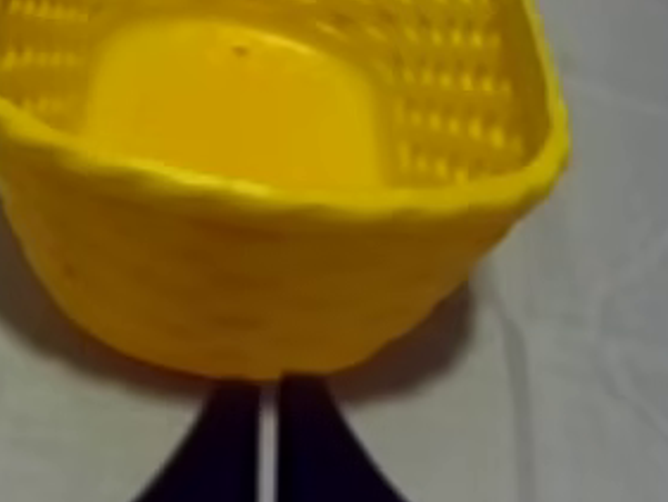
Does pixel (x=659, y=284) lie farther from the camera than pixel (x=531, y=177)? Yes.
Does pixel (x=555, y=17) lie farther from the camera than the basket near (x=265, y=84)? Yes.
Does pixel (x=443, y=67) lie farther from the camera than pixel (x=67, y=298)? Yes.
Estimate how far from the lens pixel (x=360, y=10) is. Roughly 41.0 centimeters from the viewpoint.
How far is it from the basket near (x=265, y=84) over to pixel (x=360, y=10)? roughly 5.5 centimeters
